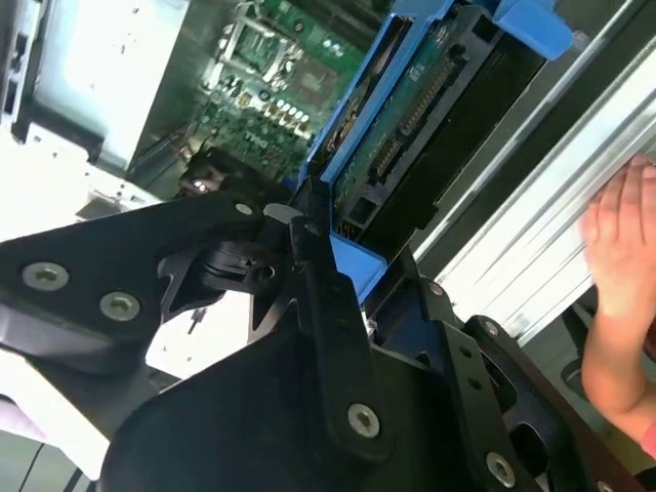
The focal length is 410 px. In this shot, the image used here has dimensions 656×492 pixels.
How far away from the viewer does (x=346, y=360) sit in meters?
0.07

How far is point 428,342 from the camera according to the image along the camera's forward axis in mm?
101

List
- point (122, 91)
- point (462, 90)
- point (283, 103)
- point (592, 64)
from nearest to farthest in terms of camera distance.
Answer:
point (462, 90) < point (592, 64) < point (122, 91) < point (283, 103)

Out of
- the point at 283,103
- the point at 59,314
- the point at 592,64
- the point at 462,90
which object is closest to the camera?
the point at 59,314

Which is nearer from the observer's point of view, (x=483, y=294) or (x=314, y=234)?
(x=314, y=234)

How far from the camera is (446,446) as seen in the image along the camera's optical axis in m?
0.07

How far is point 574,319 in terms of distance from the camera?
0.92 m

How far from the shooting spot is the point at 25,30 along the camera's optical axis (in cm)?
26.4

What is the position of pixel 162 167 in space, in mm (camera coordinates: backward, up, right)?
(-376, 71, -152)

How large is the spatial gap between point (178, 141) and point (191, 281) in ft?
1.15

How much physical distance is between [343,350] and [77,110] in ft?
1.03

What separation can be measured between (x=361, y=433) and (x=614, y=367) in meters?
0.67

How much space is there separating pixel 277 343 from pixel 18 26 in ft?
1.02

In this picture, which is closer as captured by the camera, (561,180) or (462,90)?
(462,90)

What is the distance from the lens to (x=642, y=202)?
1.439ft

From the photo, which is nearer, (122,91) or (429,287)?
(429,287)

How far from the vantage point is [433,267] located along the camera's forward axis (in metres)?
0.33

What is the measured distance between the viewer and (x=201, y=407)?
61mm

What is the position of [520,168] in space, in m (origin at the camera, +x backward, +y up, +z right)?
(-0.289, 0.054, 0.139)

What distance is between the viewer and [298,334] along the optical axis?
3.22 inches

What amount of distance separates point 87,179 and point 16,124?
60 mm

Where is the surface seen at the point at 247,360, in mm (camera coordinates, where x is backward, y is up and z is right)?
(-73, -21, -14)

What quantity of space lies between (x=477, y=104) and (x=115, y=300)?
3.94 inches
